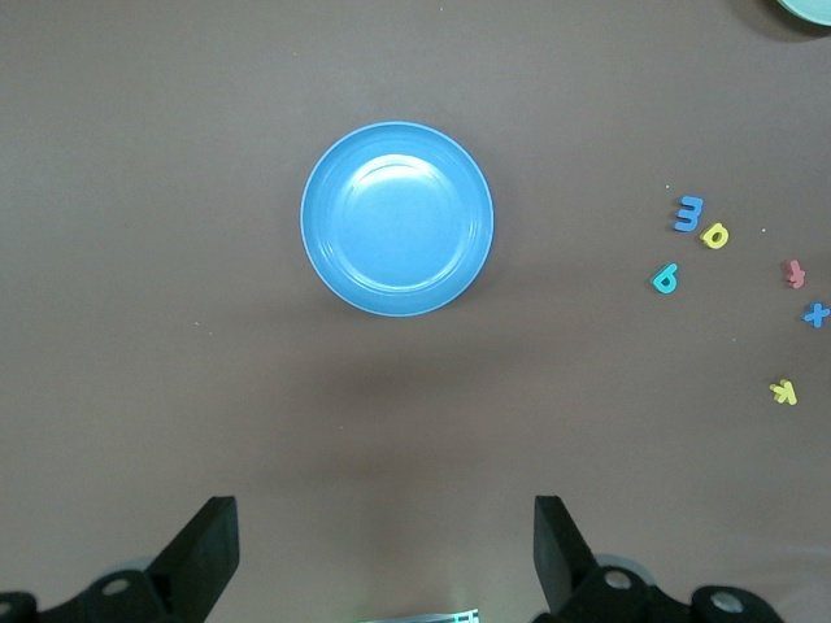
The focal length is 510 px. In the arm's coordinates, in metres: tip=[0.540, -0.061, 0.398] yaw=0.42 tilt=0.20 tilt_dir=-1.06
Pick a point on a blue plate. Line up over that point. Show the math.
Blue plate: at (396, 213)
Where the gripper would land: (402, 271)
Gap right in the image ≈ -0.004 m
Gap up in the image ≈ 0.062 m
Image right, in the arm's axes = (cos(yaw), sin(yaw)) = (cos(0.42), sin(0.42)) = (0.913, 0.408)
Image up, in the arm's axes = (-sin(yaw), cos(yaw)) = (-0.408, 0.913)
Move = gap right × image right + gap up × image up = -0.004 × (0.913, 0.408) + 0.062 × (-0.408, 0.913) = (-0.029, 0.055) m
New position = tip + move = (0.540, -0.061) + (-0.029, 0.055) = (0.511, -0.006) m
Distance to move = √((-0.029)² + 0.055²) = 0.062 m
Lined up already (within 0.02 m)? 0.062 ≥ 0.02, so no
